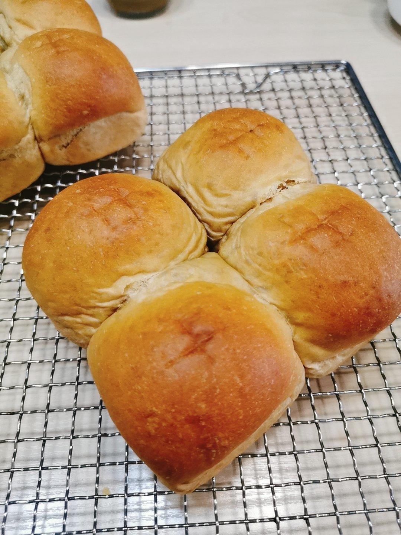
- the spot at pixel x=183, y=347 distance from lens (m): 0.191
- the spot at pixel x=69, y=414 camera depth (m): 0.237
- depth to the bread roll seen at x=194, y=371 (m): 0.189
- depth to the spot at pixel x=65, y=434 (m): 0.232
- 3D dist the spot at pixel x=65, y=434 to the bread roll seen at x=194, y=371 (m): 0.077
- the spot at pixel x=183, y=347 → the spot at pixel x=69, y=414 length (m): 0.077
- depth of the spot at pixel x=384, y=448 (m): 0.231
